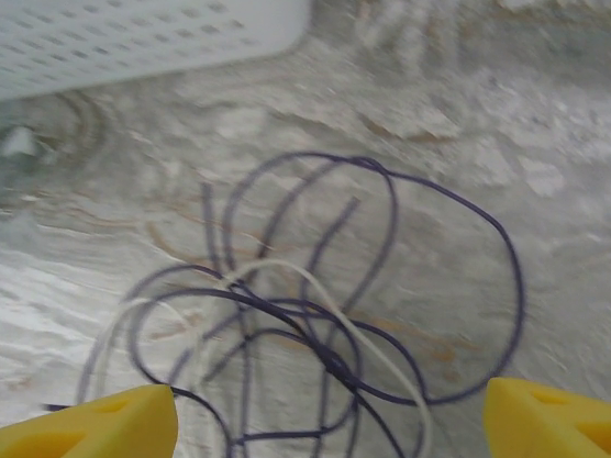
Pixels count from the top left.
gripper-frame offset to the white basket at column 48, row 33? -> left: 106 millimeters / up: 74 millimeters / forward: 111 millimeters
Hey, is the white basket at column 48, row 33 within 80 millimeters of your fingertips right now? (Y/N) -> N
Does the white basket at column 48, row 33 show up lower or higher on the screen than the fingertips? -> higher
